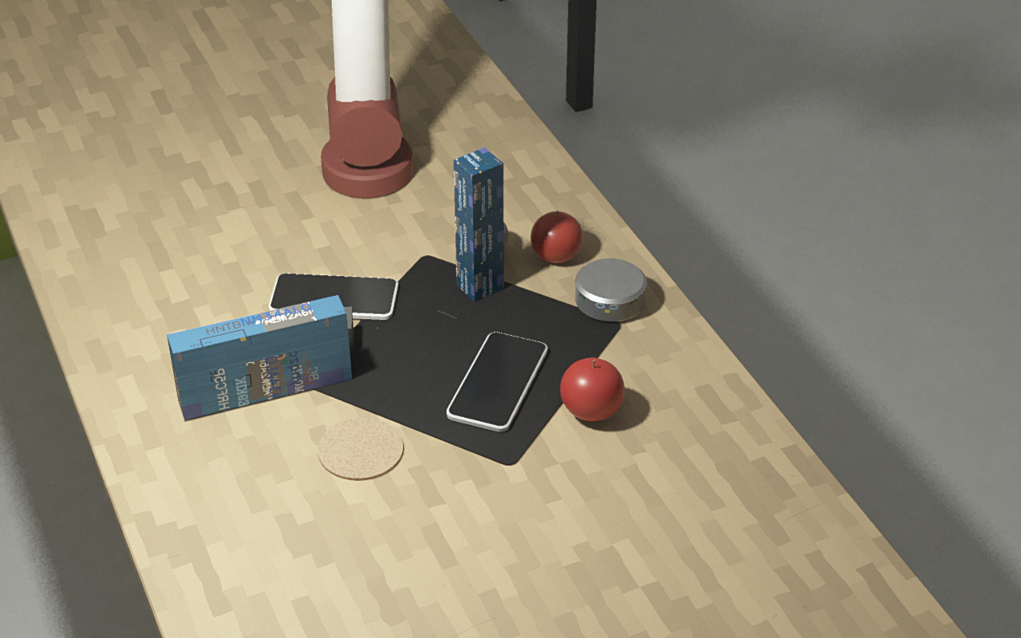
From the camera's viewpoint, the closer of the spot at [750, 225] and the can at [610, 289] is the can at [610, 289].
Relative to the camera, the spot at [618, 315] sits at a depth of 2.0 m.
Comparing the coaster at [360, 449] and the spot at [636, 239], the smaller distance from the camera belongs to the coaster at [360, 449].
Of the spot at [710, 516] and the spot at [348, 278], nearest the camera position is the spot at [710, 516].
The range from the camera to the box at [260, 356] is 1.9 m.
